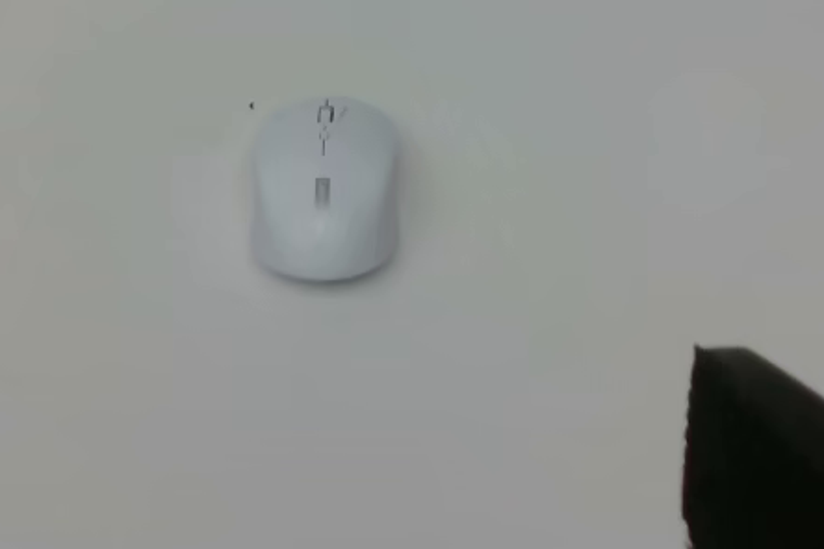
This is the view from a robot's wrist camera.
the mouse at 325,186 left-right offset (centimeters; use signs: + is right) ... 1.9
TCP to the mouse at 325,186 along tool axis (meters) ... 0.317
